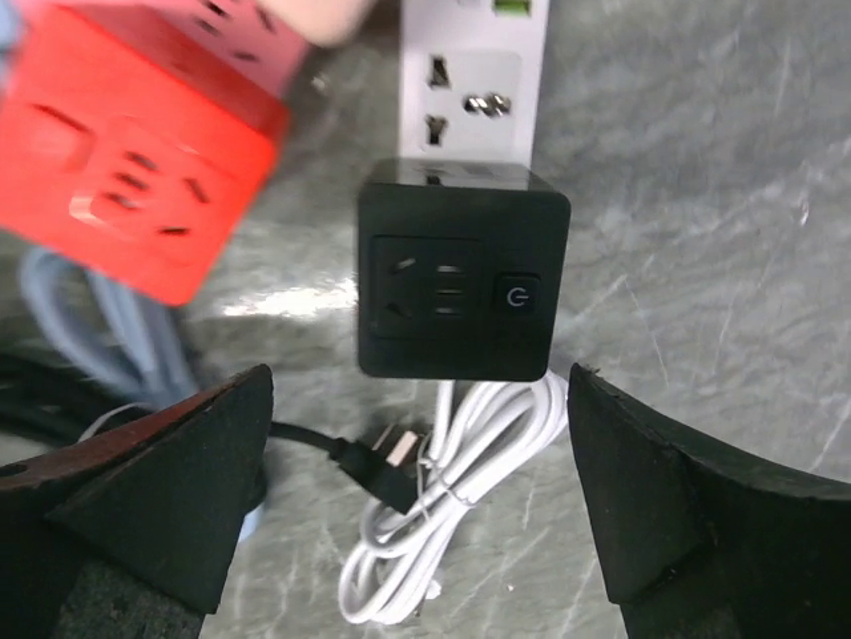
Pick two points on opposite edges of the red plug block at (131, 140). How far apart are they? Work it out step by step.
Physical size ≈ 7.5 cm
Opposite edges: (72, 259), (184, 35)
Apparent size = √((184 - 72)² + (259 - 35)²) = 250 px
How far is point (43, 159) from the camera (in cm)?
12.9
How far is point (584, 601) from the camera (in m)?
0.328
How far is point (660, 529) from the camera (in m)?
0.089
